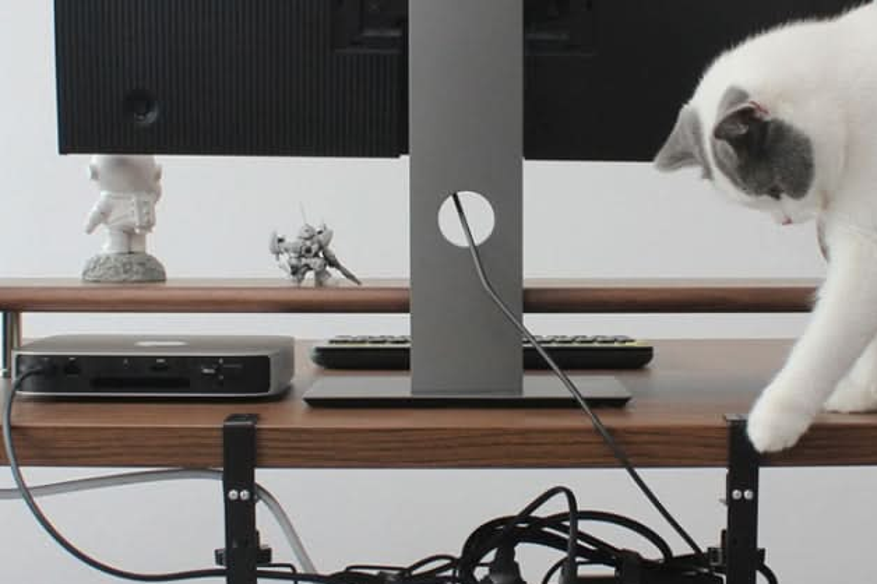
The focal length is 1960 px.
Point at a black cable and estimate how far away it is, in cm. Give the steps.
Pixel: (569, 386)
Edge pixels: (451, 196), (700, 553)
Size in the image = sqrt((700 - 451)^2 + (553 - 196)^2) = 435 px
Physical size: about 28.0 cm
Depth = focal length * physical size / size in the image = 1960 * 28.0 / 435 = 126.2 cm
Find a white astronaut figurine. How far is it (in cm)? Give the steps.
Pixel: (124, 218)
Edge pixels: (122, 281), (126, 157)
Size in the image = sqrt((126 - 122)^2 + (281 - 157)^2) = 124 px
Physical size: about 10.8 cm
Depth = focal length * physical size / size in the image = 1960 * 10.8 / 124 = 170.7 cm
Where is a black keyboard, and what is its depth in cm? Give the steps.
Pixel: (553, 347)
Edge pixels: (310, 355), (654, 352)
Size in the image = sqrt((654 - 310)^2 + (355 - 352)^2) = 344 px
Physical size: about 27.7 cm
Depth = focal length * physical size / size in the image = 1960 * 27.7 / 344 = 157.8 cm
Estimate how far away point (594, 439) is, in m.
1.262
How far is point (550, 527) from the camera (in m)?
1.471
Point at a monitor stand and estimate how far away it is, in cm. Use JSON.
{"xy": [465, 159], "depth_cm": 136.1}
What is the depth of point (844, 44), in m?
1.342
